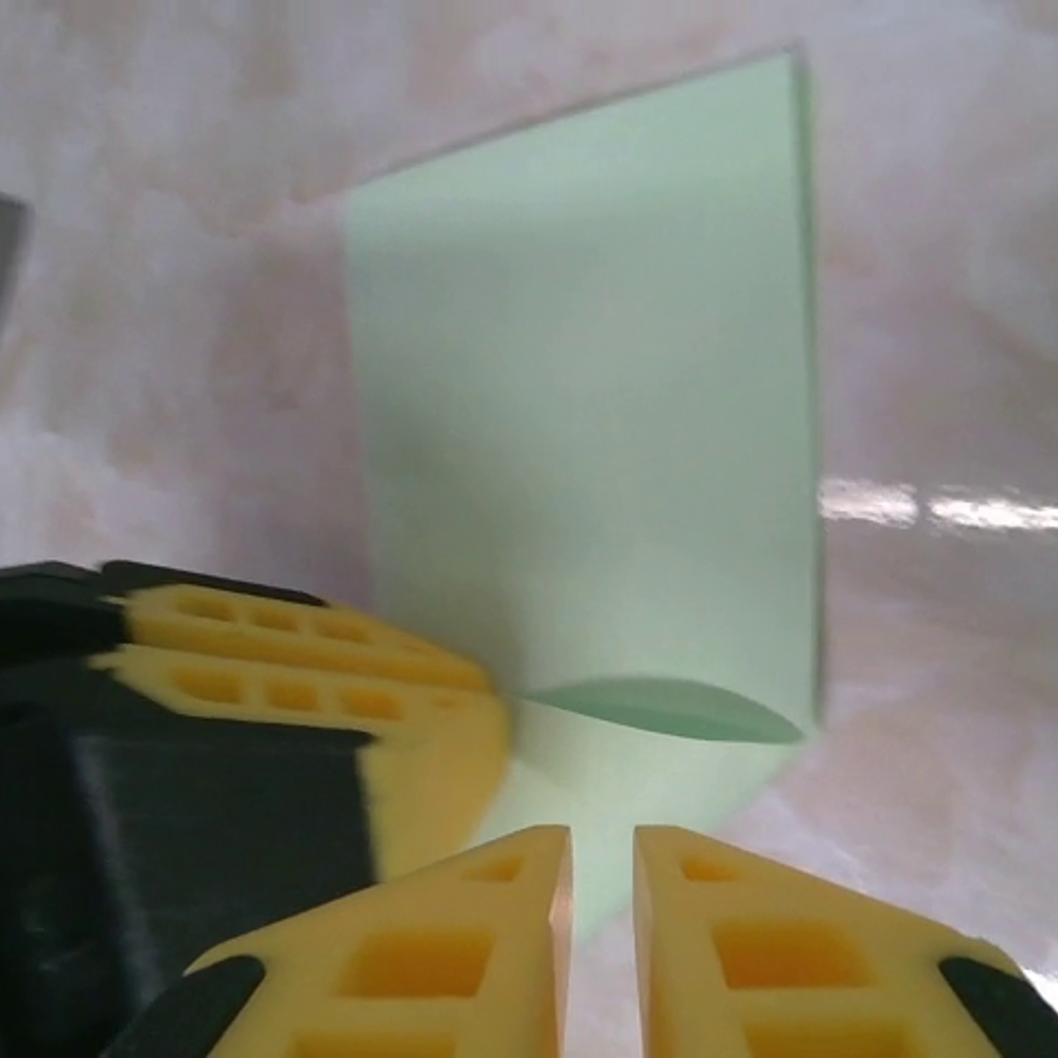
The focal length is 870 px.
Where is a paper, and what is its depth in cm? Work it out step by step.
Pixel: (600, 397)
Endpoints: (574, 111), (607, 914)
Size in the image = √((607 − 574)² + (914 − 111)²) = 804 px
Physical size ≈ 13.9 cm
Depth = focal length × physical size / size in the image = 870 × 13.9 / 804 = 15.0 cm
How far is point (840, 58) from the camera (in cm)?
12.0
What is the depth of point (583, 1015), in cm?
15.8
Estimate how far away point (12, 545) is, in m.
0.27
